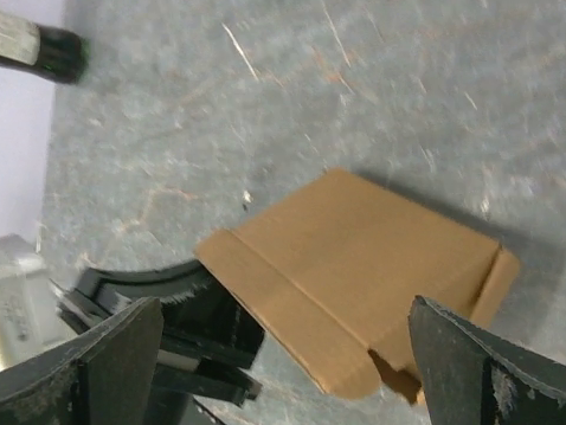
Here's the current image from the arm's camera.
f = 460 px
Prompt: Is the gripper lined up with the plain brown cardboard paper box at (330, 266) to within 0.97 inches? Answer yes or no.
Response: no

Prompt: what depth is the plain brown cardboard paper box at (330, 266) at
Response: The plain brown cardboard paper box at (330, 266) sits about 8.8 inches away.

